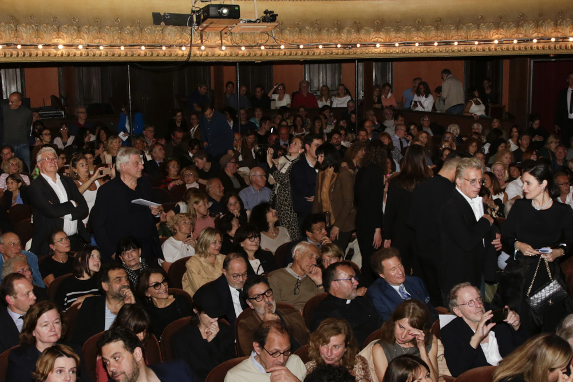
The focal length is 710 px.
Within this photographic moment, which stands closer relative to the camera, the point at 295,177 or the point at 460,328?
the point at 460,328

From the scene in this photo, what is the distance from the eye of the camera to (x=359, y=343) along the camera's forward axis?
4.71m

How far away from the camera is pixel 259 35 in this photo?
1273cm

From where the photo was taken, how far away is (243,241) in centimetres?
586

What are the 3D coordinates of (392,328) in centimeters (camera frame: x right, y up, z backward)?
(60, -78, -403)

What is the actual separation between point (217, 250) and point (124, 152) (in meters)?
1.09

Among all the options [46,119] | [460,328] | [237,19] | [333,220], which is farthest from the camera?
[46,119]

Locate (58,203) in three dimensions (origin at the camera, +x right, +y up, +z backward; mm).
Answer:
(-1947, -110, -5979)

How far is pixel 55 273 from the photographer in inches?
226

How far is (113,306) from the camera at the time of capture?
4.83 meters

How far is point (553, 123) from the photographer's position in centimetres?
1471

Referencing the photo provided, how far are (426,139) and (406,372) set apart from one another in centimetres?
749

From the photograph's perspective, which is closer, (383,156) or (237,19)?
(383,156)

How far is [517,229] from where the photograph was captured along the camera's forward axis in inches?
198

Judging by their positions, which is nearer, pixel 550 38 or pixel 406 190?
pixel 406 190

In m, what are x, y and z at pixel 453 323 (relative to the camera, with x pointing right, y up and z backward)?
(1.00, -0.80, -4.29)

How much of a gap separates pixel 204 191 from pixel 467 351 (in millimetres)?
3532

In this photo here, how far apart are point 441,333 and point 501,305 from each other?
823mm

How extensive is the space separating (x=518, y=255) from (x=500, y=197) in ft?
9.33

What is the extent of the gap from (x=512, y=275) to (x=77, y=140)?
8.53 m

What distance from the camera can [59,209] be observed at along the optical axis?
5952 millimetres

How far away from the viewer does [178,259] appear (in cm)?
636

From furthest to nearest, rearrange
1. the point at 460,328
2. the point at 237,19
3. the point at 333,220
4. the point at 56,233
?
the point at 237,19 > the point at 333,220 > the point at 56,233 > the point at 460,328
